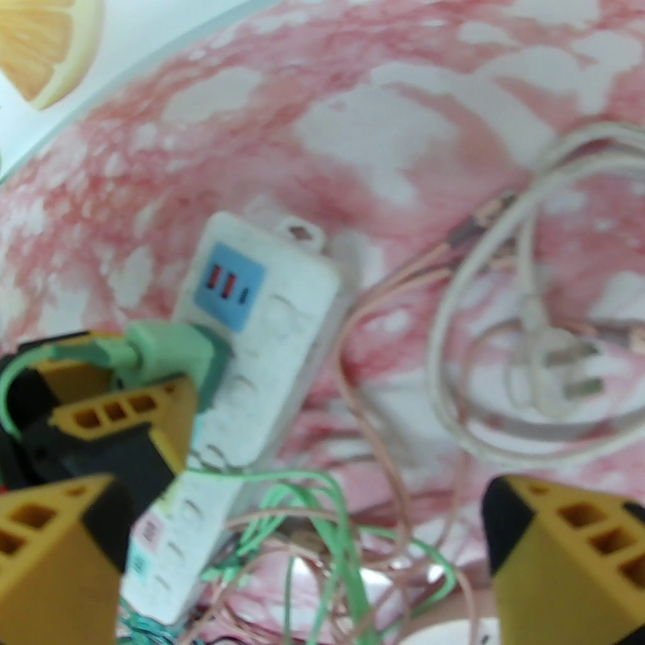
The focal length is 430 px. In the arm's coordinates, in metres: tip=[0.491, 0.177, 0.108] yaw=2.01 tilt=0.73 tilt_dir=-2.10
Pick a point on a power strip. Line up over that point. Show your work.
Power strip: pixel (266, 290)
Where the gripper would land: (416, 433)
Error right in the image ~ -0.059 m
Error up in the image ~ 0.065 m
Image right, in the arm's axes = (cos(yaw), sin(yaw)) = (cos(2.01), sin(2.01)) = (-0.425, 0.905)
Image up, in the arm's axes = (-sin(yaw), cos(yaw)) = (-0.905, -0.425)
Move = error right * image right + error up * image up = -0.059 * (-0.425, 0.905) + 0.065 * (-0.905, -0.425) = (-0.034, -0.081) m
New position = tip + move = (0.491, 0.177) + (-0.034, -0.081) = (0.457, 0.096) m
Length of the move = sqrt((-0.034)**2 + (-0.081)**2) = 0.088 m
Lined up before moving (within 0.02 m)? 0.088 >= 0.02, so no
